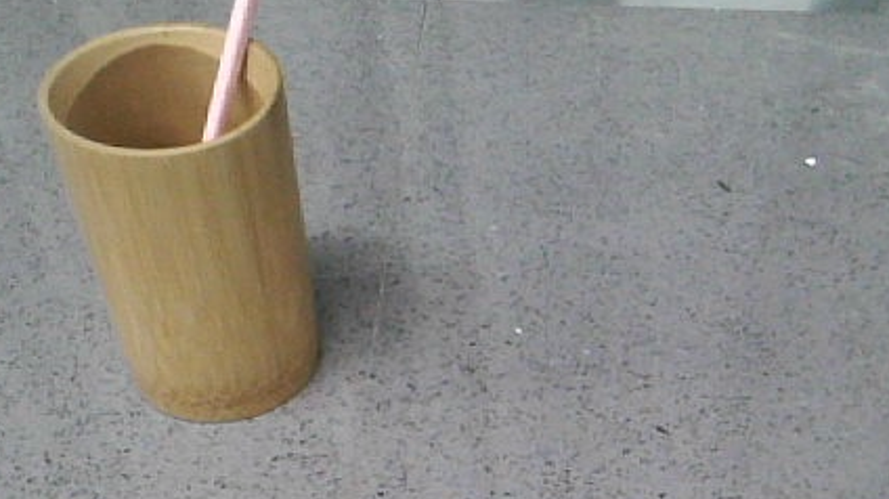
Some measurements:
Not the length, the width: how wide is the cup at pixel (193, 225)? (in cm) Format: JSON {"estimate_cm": 7.3}
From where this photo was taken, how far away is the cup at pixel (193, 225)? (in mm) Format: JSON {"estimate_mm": 335}
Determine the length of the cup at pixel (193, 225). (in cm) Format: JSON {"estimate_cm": 14.6}
